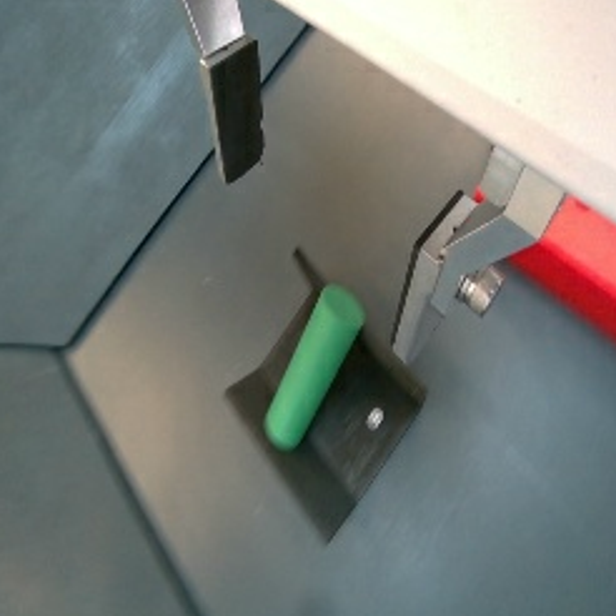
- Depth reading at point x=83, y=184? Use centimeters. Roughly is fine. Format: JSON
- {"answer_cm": 38}
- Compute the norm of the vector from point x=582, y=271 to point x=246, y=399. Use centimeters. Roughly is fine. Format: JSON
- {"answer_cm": 25}
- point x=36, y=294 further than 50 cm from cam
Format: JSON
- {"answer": false}
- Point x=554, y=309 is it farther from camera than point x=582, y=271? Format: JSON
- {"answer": true}
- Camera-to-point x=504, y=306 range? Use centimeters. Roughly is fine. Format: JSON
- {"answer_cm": 32}
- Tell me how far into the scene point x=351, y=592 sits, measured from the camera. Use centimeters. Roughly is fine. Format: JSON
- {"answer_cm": 30}
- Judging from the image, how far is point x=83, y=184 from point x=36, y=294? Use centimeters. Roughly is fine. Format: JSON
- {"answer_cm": 10}
